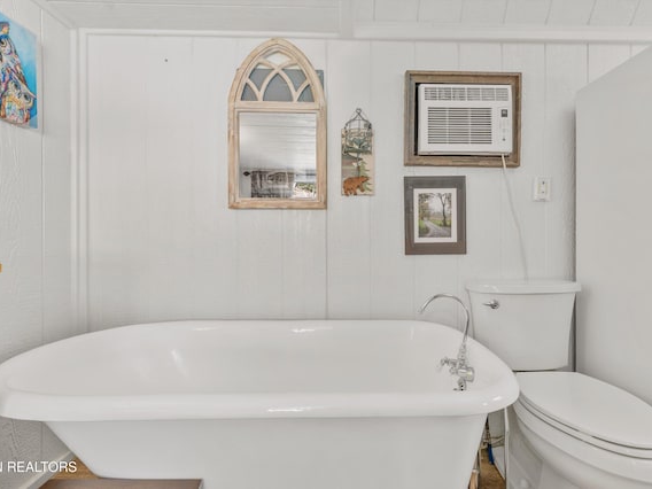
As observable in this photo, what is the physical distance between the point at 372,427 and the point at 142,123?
1.62 metres

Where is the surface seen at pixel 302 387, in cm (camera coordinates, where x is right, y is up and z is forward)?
(-10, -60, 155)

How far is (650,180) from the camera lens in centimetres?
123

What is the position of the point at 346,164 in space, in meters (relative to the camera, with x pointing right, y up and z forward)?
(0.10, 0.37, 1.72)

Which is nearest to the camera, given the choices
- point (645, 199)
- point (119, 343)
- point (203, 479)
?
point (203, 479)

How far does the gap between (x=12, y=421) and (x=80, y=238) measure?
0.76 metres

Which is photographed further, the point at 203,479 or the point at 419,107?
the point at 419,107

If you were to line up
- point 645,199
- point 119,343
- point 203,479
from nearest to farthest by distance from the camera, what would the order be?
point 203,479 → point 645,199 → point 119,343

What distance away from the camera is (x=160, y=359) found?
1.54m

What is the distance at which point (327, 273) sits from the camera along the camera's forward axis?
1.74 m

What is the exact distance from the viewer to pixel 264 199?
1.72 m

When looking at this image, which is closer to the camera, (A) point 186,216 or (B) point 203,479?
(B) point 203,479

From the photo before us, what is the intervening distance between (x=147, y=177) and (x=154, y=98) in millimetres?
365

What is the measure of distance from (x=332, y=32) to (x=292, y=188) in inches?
29.2

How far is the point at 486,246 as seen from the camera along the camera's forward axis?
1729 mm

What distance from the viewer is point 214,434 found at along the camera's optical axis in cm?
92

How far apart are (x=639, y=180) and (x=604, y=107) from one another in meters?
0.37

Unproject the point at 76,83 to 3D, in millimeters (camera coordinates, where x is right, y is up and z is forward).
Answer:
(-1123, 728, 1721)

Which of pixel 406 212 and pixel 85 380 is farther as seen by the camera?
pixel 406 212

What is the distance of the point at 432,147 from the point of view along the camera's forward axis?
169cm

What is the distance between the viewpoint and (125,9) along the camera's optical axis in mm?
1602

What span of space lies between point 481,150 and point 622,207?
600mm

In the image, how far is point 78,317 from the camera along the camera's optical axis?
5.68 feet
